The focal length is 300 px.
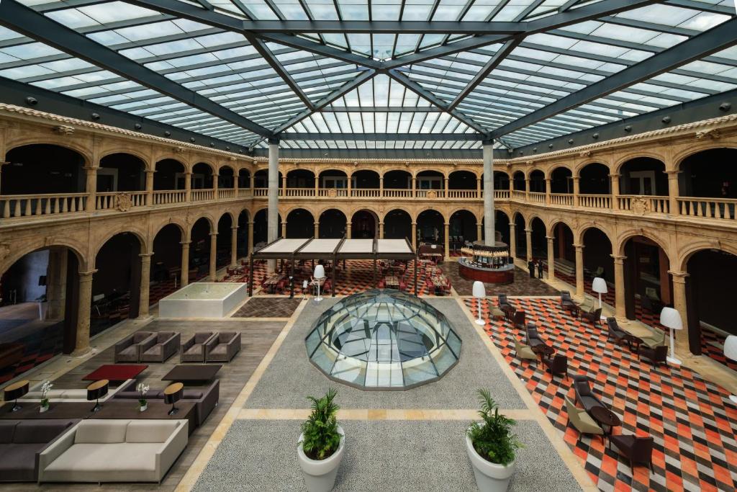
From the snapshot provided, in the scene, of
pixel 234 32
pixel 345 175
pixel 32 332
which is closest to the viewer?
pixel 234 32

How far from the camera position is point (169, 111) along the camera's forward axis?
599 inches

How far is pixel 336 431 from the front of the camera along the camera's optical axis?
240 inches

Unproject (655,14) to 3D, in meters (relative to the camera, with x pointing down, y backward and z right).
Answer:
(-6.00, -7.90, 7.45)

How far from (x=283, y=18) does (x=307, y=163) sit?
1713 cm

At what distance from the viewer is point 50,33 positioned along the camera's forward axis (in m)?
7.89

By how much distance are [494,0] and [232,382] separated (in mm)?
13786

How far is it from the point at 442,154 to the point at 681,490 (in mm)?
25224

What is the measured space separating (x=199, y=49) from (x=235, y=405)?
11.6m

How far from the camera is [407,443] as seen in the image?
23.1 ft

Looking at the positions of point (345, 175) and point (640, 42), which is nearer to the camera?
point (640, 42)

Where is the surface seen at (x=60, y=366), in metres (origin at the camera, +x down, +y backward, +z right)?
(4.22, -10.69, -10.83)

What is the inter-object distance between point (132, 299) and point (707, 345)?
25.2m

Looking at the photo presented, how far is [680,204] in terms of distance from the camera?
12227mm

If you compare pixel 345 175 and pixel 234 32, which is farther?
pixel 345 175

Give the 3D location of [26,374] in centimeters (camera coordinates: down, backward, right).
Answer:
(429, -1019, -1143)

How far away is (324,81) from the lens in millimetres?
15164

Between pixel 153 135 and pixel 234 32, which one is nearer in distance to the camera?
pixel 234 32

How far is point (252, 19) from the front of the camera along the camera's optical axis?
9625 millimetres

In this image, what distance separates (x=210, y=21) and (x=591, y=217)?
61.4 ft

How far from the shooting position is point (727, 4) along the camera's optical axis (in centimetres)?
693

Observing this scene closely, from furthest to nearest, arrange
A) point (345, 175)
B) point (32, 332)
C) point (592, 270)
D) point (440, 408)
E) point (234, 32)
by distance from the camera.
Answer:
1. point (345, 175)
2. point (592, 270)
3. point (32, 332)
4. point (234, 32)
5. point (440, 408)

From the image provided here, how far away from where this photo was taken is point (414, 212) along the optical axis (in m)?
26.7
